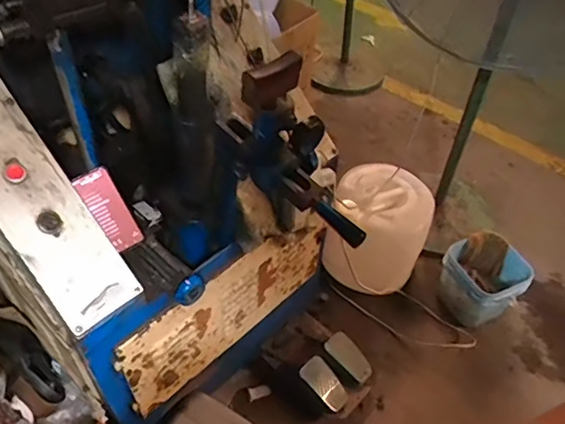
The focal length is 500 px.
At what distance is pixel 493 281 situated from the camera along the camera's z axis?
5.299 ft

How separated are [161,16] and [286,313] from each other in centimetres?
87.5

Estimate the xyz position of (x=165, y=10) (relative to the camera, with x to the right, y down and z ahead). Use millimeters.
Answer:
(-240, -415, 1033)

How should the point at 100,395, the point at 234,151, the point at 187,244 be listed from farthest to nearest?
the point at 187,244 > the point at 100,395 > the point at 234,151

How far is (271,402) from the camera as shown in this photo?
1403 millimetres

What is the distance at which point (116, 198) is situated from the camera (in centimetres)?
90.1

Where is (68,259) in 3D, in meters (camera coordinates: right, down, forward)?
(-0.343, 0.076, 0.803)

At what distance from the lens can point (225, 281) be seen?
1.022 metres

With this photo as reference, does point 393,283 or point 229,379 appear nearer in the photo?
point 229,379

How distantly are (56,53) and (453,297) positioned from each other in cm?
131.1

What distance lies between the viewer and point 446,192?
2.000 m

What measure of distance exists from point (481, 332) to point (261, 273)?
0.819 m

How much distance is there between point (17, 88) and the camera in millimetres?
970

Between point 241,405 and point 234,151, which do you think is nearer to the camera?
point 234,151

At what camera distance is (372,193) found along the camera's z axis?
1545mm

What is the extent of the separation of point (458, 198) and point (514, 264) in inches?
18.04

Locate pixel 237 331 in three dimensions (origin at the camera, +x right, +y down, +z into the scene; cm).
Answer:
(-10.7, 28.2, 118.1)

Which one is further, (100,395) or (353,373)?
(353,373)

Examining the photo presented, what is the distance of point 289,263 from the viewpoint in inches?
47.87

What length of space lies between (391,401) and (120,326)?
0.851m

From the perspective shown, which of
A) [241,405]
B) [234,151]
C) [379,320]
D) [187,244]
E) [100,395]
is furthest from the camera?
[379,320]

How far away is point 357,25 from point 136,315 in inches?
92.91

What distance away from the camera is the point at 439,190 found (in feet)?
6.507
